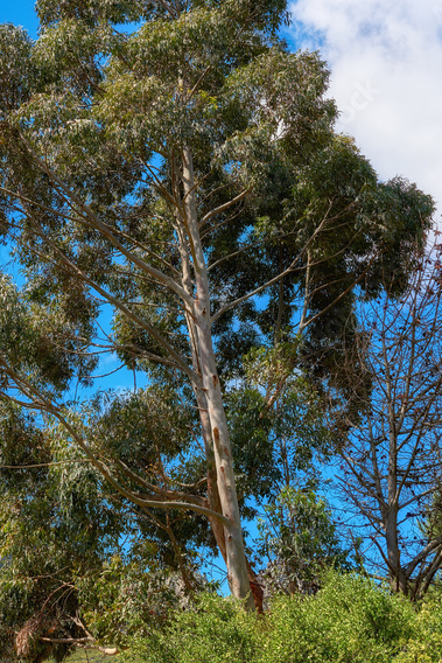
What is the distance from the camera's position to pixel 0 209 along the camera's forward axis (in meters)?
13.0

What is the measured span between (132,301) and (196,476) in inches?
152

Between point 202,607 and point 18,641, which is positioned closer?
point 202,607

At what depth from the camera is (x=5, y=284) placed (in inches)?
453

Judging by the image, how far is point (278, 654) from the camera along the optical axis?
22.1 ft

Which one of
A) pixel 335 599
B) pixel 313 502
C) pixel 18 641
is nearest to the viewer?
pixel 335 599

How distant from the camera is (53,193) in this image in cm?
1295

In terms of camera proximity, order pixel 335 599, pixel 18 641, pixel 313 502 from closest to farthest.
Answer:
pixel 335 599, pixel 313 502, pixel 18 641

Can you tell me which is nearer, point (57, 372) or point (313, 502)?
point (313, 502)

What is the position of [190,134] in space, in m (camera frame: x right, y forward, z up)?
(-0.49, 12.76, 3.19)

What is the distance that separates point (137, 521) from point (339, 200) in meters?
6.87

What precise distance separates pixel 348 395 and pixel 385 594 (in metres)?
5.12

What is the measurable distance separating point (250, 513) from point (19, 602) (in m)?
4.60

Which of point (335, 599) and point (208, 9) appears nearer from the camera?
point (335, 599)

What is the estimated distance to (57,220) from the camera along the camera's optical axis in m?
13.4

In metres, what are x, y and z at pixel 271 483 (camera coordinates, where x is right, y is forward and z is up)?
(0.84, 13.18, -2.56)

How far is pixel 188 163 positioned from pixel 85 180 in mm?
1913

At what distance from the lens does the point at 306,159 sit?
1387cm

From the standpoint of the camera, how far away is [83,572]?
13722 mm

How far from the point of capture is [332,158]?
13.9 meters

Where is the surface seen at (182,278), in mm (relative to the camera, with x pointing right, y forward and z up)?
(-709, 14429, 978)

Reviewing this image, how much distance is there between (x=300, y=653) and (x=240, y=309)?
33.7ft

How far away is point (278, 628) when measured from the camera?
7.03 meters
